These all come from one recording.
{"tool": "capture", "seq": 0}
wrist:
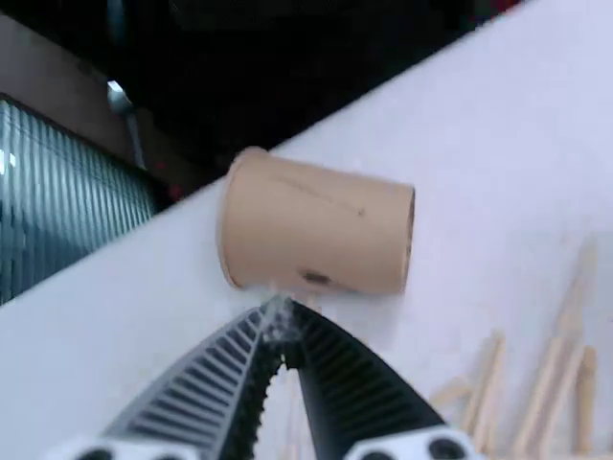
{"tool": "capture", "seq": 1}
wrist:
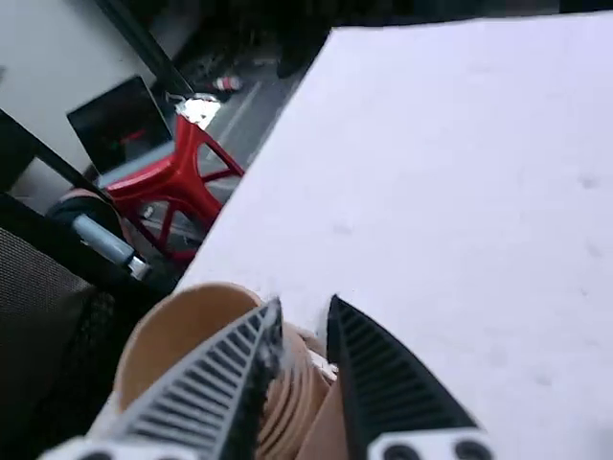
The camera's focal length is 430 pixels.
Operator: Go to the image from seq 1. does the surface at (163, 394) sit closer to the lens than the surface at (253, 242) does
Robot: yes
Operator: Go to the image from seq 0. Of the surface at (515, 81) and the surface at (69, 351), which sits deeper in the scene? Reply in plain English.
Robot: The more distant is the surface at (69, 351).
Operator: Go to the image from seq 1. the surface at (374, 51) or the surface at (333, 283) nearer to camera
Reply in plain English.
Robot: The surface at (333, 283) is nearer.
